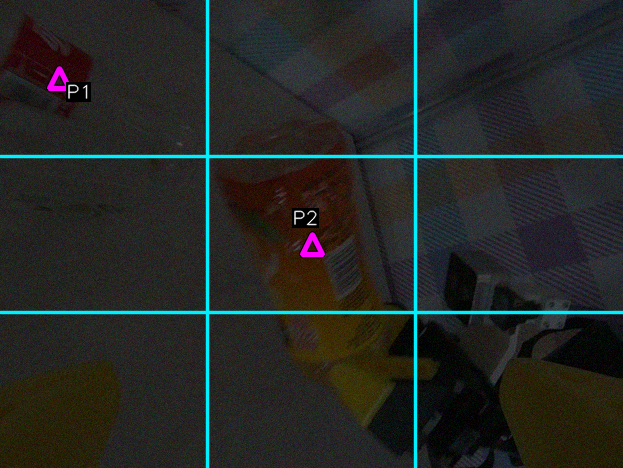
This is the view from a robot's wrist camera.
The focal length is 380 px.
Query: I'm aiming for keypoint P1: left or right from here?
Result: left
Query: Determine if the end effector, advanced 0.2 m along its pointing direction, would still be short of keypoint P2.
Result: no
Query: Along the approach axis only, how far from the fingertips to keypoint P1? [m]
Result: 0.214 m
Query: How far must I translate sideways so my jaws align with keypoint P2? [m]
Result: right: 0.002 m
